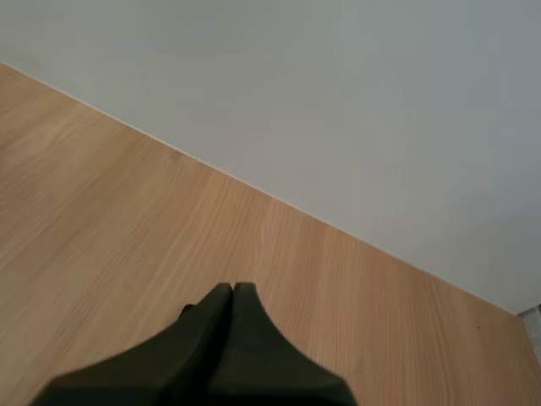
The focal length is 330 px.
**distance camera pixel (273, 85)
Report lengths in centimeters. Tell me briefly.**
In camera coordinates, pixel (273, 85) has a depth of 32.9 cm.

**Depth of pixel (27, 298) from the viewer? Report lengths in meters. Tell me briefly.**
Along the camera's viewing axis, pixel (27, 298) is 0.248 m out.

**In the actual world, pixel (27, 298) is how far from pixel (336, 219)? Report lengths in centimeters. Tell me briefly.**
Measured in 3D, the distance from pixel (27, 298) to pixel (336, 219) is 33.1 cm.

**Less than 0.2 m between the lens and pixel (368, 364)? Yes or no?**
No.

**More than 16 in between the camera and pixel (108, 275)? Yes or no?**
No.

